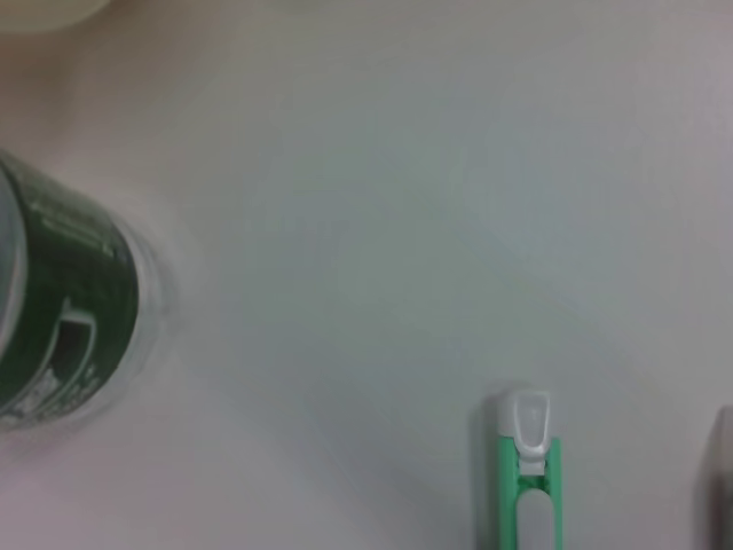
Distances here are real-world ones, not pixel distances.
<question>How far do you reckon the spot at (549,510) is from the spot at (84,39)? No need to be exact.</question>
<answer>approximately 19 cm</answer>
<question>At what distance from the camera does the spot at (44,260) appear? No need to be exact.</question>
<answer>approximately 13 cm</answer>
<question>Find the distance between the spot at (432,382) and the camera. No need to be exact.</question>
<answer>approximately 19 cm</answer>
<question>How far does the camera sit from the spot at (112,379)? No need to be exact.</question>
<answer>approximately 17 cm</answer>
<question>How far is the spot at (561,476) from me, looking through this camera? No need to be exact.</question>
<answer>approximately 19 cm</answer>
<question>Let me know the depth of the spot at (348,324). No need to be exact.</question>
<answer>approximately 19 cm</answer>
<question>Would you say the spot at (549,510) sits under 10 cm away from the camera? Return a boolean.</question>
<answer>false</answer>
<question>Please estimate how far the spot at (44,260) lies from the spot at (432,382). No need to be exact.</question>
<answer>approximately 10 cm</answer>
